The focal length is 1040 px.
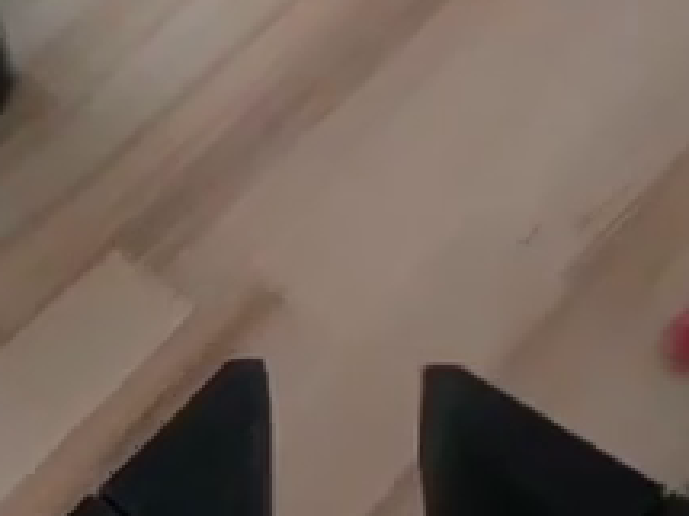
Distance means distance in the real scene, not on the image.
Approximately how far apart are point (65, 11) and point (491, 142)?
0.190m

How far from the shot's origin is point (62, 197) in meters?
0.391

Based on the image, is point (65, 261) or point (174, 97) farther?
point (174, 97)

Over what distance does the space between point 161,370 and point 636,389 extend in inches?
6.20

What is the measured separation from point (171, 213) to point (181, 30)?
88 mm

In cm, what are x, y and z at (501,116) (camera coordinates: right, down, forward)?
(5.8, -5.3, 39.8)

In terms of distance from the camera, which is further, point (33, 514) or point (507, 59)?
point (507, 59)

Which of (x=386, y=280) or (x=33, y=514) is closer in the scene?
(x=33, y=514)

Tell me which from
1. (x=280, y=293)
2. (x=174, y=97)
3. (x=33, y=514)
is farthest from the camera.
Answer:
(x=174, y=97)

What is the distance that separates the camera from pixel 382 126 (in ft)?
1.311

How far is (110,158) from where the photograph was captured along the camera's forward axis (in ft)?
1.307

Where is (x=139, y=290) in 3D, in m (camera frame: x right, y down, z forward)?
(-0.075, 0.012, 0.371)

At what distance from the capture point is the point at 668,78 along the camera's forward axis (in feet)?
1.324

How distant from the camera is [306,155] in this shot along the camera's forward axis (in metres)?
0.395

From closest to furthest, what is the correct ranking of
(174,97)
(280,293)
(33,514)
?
(33,514) < (280,293) < (174,97)

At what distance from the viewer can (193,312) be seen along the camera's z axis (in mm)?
366

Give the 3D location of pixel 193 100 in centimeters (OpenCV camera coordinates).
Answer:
(-6.1, -6.3, 41.0)

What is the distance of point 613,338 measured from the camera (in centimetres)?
35.5

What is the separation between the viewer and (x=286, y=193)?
0.388m

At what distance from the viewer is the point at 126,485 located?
7.6 centimetres

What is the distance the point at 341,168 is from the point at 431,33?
7.2 centimetres

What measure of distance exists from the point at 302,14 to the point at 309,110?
0.160ft
